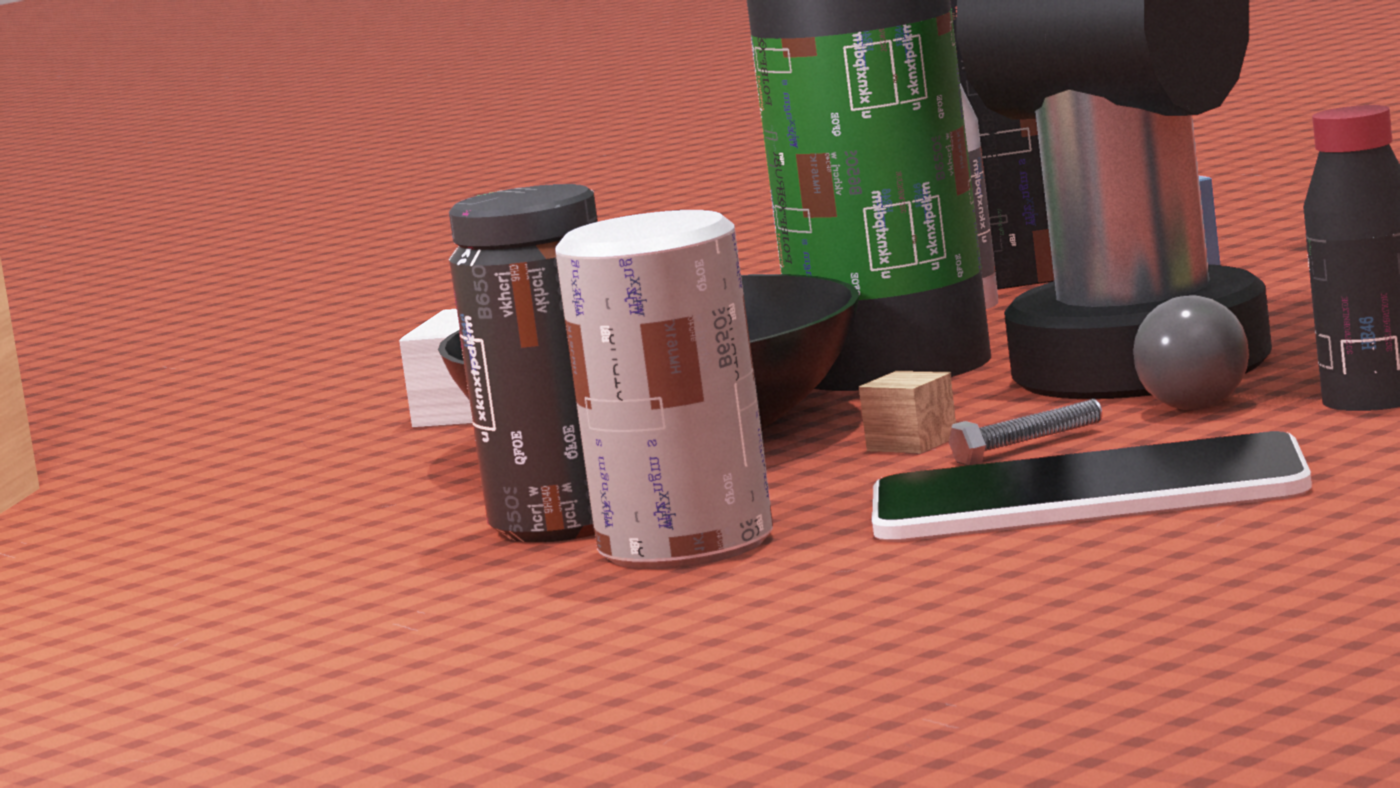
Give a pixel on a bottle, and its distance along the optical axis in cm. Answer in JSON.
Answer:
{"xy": [1355, 258], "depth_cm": 147.8}

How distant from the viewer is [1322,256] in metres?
1.487

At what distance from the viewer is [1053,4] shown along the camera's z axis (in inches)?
61.15

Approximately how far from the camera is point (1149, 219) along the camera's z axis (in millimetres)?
1573

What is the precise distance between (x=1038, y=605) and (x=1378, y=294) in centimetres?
27.5

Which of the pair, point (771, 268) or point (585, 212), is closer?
point (585, 212)

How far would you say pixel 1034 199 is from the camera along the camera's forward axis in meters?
1.830

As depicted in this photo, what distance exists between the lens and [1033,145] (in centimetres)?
182.5

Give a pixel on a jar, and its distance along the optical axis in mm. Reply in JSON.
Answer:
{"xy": [522, 358], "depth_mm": 1433}

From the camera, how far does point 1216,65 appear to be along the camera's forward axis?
1571 mm

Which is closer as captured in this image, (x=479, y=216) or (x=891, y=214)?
(x=479, y=216)

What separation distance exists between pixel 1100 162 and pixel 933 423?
136 millimetres

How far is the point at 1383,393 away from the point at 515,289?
0.344 meters

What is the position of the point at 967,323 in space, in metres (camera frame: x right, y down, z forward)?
(0.116, -0.031, 1.658)

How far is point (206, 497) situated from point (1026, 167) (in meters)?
0.451

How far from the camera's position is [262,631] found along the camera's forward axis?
137.8 cm

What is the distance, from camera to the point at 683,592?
1.354m

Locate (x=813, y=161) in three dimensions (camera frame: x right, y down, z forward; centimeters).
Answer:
(4.9, -10.0, 163.5)

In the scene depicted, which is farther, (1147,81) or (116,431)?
(116,431)
